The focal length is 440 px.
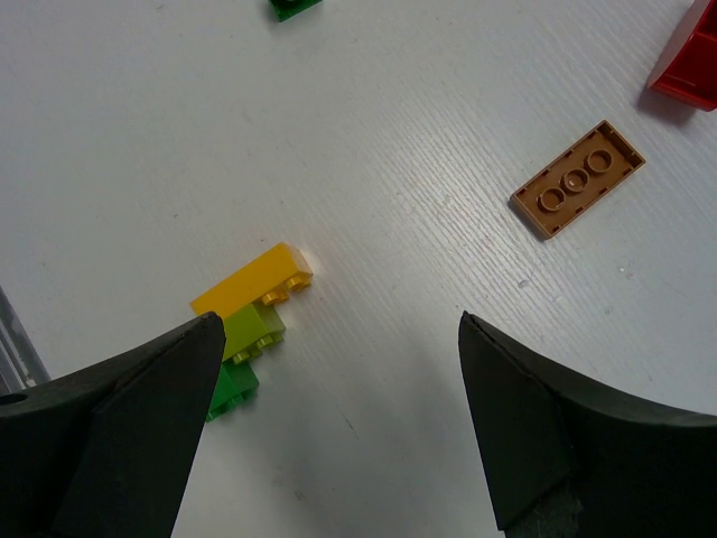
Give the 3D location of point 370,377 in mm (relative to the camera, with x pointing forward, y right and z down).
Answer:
(258, 7, 60)

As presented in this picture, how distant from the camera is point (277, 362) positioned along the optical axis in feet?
0.878

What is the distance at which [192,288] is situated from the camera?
27.9cm

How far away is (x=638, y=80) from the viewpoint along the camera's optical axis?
244 millimetres

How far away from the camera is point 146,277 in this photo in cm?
28.5

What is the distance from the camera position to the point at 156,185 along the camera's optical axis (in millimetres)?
288

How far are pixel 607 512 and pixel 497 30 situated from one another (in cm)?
26.8

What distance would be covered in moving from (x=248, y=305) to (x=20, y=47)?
266mm

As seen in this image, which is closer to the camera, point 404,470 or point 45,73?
point 404,470

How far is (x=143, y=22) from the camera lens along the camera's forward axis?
29.7 cm

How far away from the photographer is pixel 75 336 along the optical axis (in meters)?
0.291

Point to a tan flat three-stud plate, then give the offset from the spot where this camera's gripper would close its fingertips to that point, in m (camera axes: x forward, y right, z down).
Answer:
[577, 181], offset (0.091, 0.127, -0.069)

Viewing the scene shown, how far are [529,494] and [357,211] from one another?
0.645ft

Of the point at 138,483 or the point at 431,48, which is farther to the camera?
the point at 431,48

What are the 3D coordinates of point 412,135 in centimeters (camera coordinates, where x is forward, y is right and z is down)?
(26.3, 3.2, -8.4)

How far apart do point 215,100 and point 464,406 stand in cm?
24.6

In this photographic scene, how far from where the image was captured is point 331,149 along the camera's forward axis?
271 mm

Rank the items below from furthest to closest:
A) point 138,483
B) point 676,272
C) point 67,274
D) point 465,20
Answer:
point 67,274 > point 465,20 > point 676,272 > point 138,483
